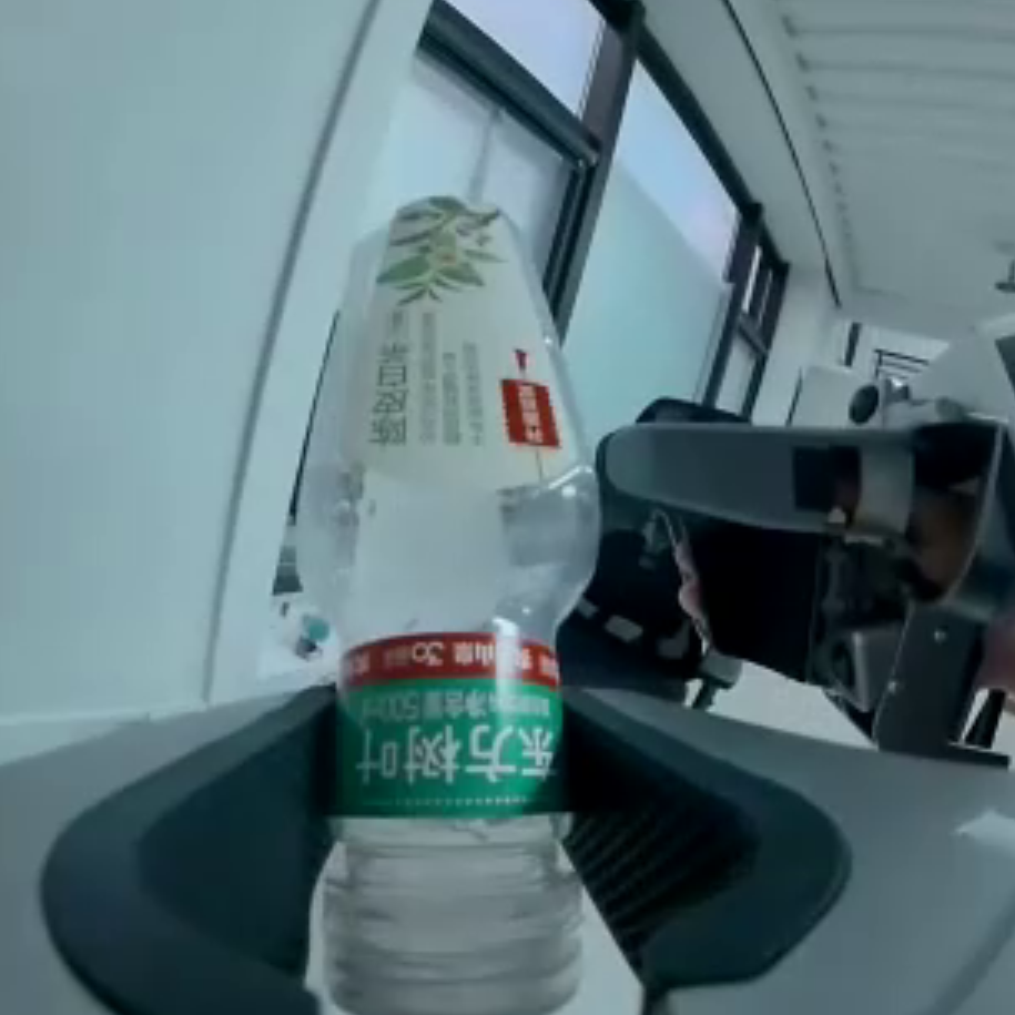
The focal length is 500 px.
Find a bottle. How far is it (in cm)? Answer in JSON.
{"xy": [447, 520], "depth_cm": 8.8}
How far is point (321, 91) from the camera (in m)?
0.677
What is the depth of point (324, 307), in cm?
77.6
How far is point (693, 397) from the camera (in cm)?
264.8
